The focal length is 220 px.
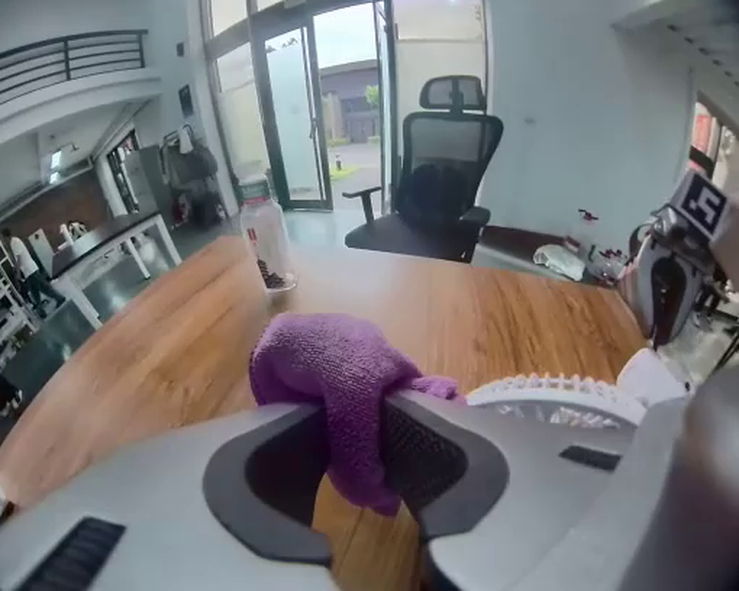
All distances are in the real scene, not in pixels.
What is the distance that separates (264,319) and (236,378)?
0.326 feet

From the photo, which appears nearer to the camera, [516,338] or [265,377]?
[265,377]

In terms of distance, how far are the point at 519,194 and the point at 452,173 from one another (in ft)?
4.865

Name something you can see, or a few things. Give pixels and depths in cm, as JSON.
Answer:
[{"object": "purple cloth", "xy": [326, 361], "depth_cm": 9.2}]

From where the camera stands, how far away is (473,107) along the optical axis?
2.612 feet

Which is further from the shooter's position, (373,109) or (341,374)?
(373,109)

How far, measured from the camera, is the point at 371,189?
105.0 centimetres

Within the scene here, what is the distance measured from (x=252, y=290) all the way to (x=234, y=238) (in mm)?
284

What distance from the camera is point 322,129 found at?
2.167 m

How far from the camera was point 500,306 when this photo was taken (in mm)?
317

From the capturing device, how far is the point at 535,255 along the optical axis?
188.0cm

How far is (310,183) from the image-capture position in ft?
8.730

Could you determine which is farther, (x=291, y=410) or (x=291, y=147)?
(x=291, y=147)

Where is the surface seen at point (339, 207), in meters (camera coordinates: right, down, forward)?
(-0.394, -1.196, 2.819)

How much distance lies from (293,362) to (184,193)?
4053 millimetres

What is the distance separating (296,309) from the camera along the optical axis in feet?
1.039

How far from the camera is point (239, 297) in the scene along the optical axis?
33.4 centimetres

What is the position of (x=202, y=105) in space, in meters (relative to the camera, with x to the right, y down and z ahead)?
(-2.255, -2.629, 1.882)
